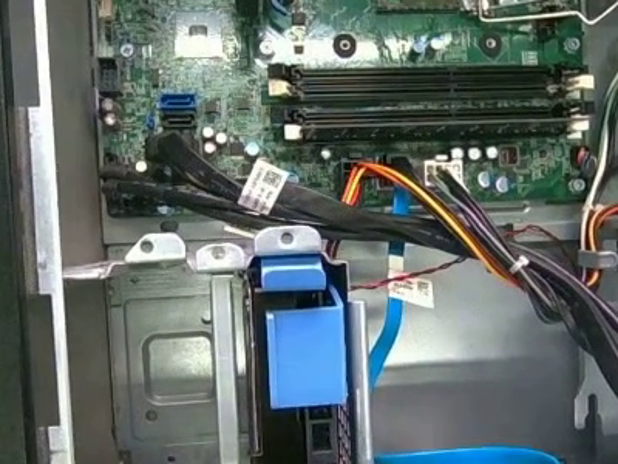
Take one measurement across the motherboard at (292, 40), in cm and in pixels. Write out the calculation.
Actual span ~ 24.3 cm
Edge pixels: (96, 40), (583, 40)
Apparent span = 583 - 96 = 487 px
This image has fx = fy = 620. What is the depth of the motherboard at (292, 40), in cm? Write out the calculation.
Distance = focal length * actual span / apparent span = 620 * 24.3 / 487 = 30.9 cm
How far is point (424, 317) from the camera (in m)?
0.329
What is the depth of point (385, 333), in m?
0.259
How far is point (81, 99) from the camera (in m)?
0.258
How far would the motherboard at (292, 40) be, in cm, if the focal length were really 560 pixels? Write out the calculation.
Distance = focal length * actual span / apparent span = 560 * 24.3 / 487 = 27.9 cm
